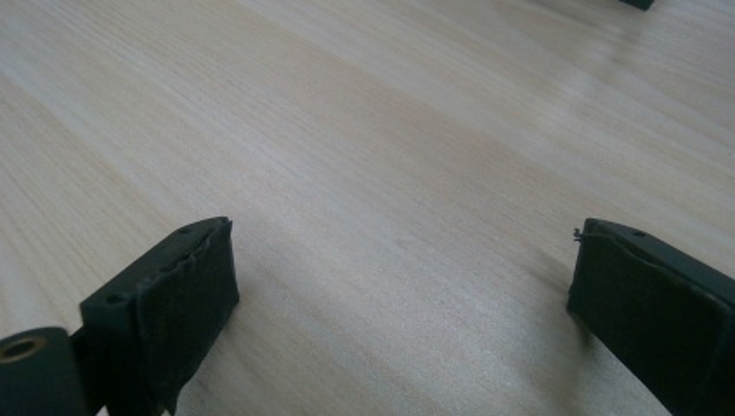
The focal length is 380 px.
> distance camera the surface at 572,115
(Unit: centimetres)
12.8 cm.
> distance camera the surface at 158,73
(Unit: centimetres)
13.7 cm.
> distance camera the surface at 267,333
(Unit: centimetres)
9.4 cm.
> distance camera the surface at 507,390
(Unit: centimetres)
8.8 cm.
> distance camera the surface at 132,222
(Unit: centimetres)
10.9 cm.
> distance camera the surface at 186,262
(Unit: centimetres)
6.6 cm.
> I'm wondering how far the surface at 132,222 is from the surface at 507,390. (Unit: centimetres)
11.0 cm.
> Is the separation between the surface at 486,186 and the camera under 5 cm? Answer yes or no.
No.
